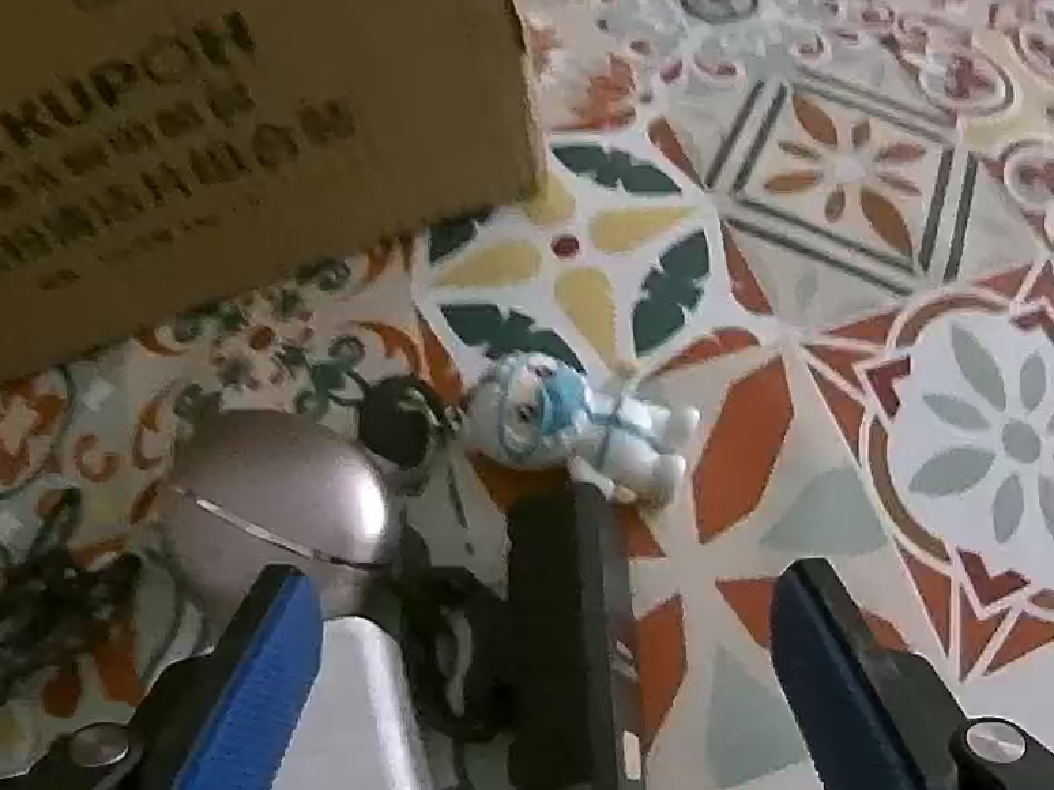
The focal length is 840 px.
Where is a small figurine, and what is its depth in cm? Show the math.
Pixel: (533, 413)
Endpoints: (470, 393), (683, 460)
Apparent span = √((683 − 470)² + (460 − 393)²) = 223 px
True span ≈ 5.0 cm
Depth = focal length × true span ÷ apparent span = 840 × 5.0 ÷ 223 = 18.8 cm
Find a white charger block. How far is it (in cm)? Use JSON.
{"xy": [352, 777], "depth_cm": 14.0}
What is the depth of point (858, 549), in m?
0.18
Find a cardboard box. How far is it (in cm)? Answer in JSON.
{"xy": [170, 26], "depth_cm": 16.0}
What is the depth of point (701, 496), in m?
0.19
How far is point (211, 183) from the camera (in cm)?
20.1
